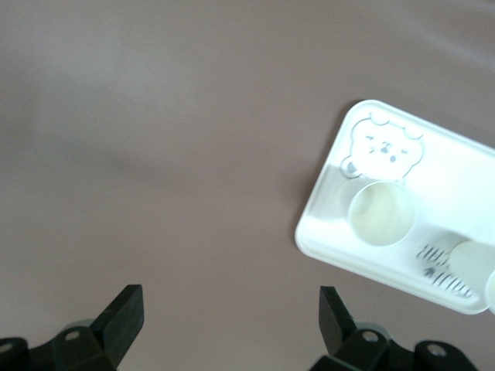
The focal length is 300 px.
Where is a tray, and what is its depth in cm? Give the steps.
Location: (384, 143)
Endpoints: (385, 283), (443, 128)
Size in the image = sqrt((443 - 385)^2 + (283 - 128)^2) = 165 px
Actual size ≈ 22.4 cm
Distance from the camera = focal length * actual size / size in the image = 300 * 22.4 / 165 = 40.7 cm
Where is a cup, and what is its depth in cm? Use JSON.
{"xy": [380, 206], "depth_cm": 40.4}
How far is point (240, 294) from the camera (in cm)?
43.2
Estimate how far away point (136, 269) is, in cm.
42.5
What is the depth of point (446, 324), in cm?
44.3
